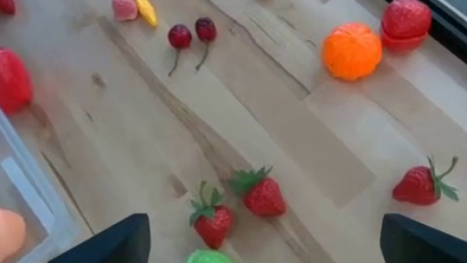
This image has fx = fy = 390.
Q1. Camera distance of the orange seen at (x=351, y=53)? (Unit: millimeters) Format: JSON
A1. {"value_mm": 334}

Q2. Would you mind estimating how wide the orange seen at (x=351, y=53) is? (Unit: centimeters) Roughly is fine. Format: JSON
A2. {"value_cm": 5}

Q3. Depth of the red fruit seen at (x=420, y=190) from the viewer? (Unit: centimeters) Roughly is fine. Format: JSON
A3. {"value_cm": 30}

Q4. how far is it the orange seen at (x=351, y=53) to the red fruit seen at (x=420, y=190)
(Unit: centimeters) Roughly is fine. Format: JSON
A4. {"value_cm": 13}

